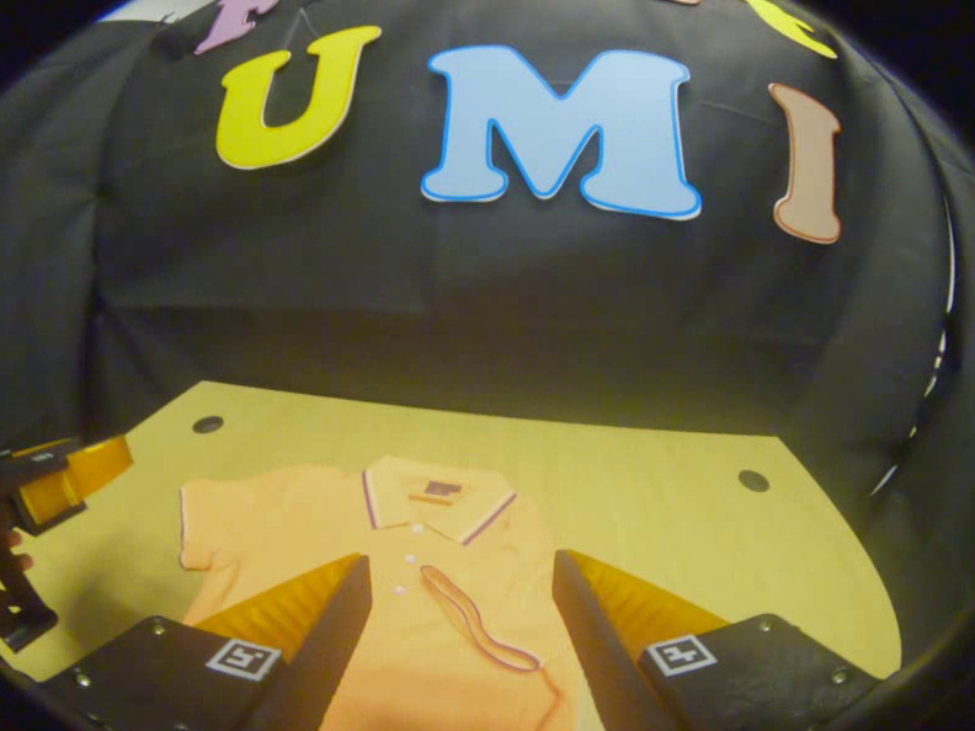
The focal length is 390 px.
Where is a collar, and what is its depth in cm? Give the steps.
Location: (451, 499)
Edges: (364, 491), (502, 511)
Size in pixels = sqrt((502 - 364)^2 + (511 - 491)^2) = 139 px
Physical size: about 15.7 cm
Depth = focal length * physical size / size in pixels = 390 * 15.7 / 139 = 44.1 cm
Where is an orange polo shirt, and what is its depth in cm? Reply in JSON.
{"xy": [484, 622], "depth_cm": 26.7}
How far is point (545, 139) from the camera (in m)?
0.37
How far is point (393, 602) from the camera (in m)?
0.30
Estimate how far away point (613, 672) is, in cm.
7.0
